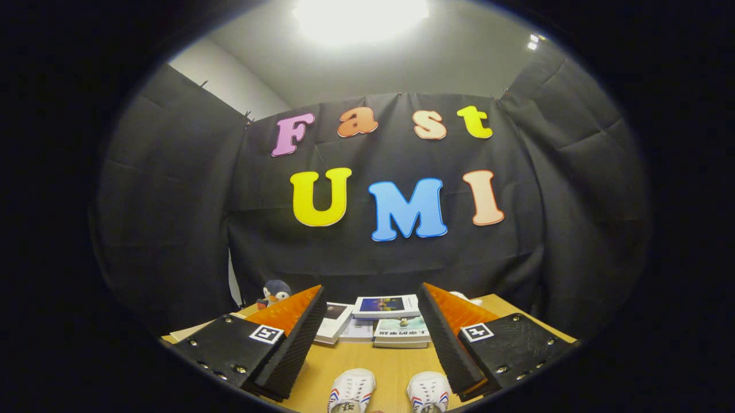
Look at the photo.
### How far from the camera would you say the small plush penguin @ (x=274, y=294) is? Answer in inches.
Its depth is about 20.8 inches.

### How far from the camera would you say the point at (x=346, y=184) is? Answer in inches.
Its depth is about 37.1 inches.

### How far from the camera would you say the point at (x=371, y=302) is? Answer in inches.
Its depth is about 24.5 inches.

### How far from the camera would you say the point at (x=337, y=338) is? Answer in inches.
Its depth is about 17.9 inches.

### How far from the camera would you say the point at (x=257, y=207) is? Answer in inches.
Its depth is about 38.9 inches.

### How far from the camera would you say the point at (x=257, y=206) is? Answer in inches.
Its depth is about 39.0 inches.

